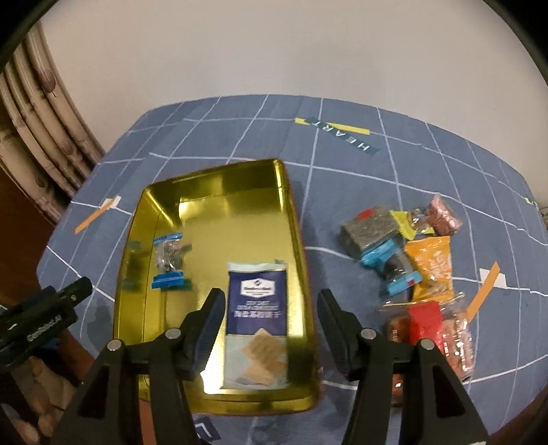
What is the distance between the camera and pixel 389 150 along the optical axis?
0.284m

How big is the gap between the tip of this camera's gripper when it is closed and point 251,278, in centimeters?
6.1

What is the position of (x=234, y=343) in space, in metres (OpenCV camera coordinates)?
(-0.030, 0.090, 0.160)

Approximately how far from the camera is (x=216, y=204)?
0.256 metres

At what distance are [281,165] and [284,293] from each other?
129 mm

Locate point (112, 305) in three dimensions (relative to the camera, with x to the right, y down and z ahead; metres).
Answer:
(-0.197, 0.086, 0.200)

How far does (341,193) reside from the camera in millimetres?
248

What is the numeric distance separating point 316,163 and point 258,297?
0.659ft

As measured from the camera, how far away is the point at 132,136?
0.420 metres

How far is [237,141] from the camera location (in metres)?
0.326

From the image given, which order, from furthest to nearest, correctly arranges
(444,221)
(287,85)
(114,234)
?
(287,85) > (114,234) > (444,221)

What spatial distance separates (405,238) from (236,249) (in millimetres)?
193

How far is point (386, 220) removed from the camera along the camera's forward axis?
0.631 feet

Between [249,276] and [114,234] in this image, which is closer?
[249,276]

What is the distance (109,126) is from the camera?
589 mm

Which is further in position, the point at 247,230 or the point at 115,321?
the point at 247,230

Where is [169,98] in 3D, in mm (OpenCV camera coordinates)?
(-292, -403, 465)

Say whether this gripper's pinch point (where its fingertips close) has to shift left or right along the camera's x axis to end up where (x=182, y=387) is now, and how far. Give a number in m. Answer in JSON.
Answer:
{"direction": "left", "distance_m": 0.029}

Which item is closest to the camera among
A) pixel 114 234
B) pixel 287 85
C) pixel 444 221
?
pixel 444 221

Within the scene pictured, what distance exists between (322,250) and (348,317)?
131 mm

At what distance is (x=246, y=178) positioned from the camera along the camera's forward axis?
0.233m

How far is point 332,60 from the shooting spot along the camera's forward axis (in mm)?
301

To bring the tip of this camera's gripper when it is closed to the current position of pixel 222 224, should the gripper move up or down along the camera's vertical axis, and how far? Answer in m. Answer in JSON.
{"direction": "up", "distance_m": 0.052}

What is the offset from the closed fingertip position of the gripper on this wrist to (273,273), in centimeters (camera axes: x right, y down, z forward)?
(0.2, -0.4, 5.9)

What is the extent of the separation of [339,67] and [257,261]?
1.364 feet

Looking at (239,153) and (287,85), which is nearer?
(239,153)

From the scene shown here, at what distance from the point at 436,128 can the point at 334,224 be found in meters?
0.396
